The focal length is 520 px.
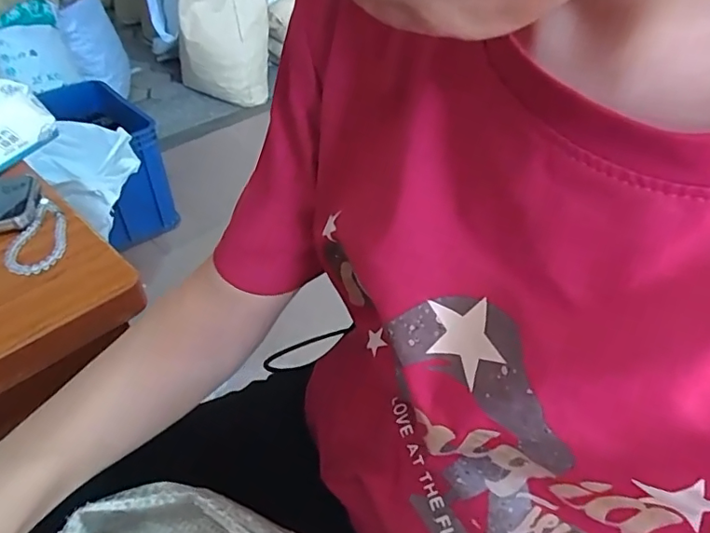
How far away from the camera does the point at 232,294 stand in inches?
13.54

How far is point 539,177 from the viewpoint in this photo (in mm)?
165

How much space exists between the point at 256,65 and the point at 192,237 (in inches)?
34.13

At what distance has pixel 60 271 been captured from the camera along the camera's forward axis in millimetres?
444

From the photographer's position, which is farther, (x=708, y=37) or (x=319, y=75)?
(x=319, y=75)

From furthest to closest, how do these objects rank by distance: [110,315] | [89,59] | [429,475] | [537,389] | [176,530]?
[89,59] > [110,315] > [176,530] > [429,475] > [537,389]

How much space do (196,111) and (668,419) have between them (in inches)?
81.05

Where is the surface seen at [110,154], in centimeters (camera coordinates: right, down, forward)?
(-46.2, -21.2, 98.6)

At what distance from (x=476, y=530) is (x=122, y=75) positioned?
2.03 m

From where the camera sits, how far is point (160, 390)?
31.2cm

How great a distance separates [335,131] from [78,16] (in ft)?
5.80

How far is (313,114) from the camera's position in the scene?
0.27 meters

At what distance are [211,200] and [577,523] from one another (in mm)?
1432

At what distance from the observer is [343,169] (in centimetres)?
25.8

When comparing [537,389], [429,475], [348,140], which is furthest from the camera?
[429,475]

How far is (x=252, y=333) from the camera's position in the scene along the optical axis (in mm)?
367

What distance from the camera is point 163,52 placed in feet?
7.50

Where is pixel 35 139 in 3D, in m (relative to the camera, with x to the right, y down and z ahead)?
(-0.360, -0.144, 0.588)

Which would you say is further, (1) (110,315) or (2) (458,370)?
(1) (110,315)

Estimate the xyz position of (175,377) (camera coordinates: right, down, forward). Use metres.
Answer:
(-0.109, 0.068, 0.319)

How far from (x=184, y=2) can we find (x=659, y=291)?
1985 millimetres

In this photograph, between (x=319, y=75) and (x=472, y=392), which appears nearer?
(x=472, y=392)

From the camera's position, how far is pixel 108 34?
1797 mm
